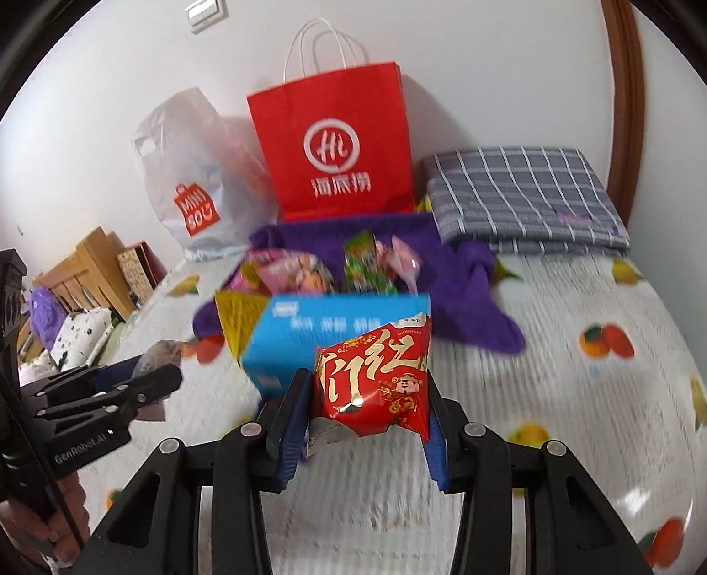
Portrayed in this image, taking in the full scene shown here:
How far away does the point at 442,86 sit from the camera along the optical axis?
15.09 inches

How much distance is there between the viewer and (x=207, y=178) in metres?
0.396

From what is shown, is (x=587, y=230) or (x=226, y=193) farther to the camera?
(x=226, y=193)

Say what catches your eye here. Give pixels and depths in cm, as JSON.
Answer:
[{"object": "red snack packet", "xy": [376, 382], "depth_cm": 9.0}, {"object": "patterned box", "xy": [134, 272], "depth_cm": 72.0}]

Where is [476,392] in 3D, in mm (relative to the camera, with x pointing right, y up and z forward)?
(106, -90, 214)

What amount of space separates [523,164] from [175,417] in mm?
640

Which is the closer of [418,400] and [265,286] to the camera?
[418,400]

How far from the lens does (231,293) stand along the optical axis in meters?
0.262

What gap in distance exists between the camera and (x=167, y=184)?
0.403 meters

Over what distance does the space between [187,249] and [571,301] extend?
26.21 inches

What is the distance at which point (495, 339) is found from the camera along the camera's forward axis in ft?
0.788

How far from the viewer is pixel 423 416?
0.269 ft

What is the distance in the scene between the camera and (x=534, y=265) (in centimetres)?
32.4

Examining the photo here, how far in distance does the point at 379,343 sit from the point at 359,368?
0.013 meters

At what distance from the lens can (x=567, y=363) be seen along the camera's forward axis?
8.16 inches

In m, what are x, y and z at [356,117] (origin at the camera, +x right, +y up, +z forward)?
(0.003, 0.240, 0.346)

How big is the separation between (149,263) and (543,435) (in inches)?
40.84

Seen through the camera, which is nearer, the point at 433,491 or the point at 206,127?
the point at 433,491
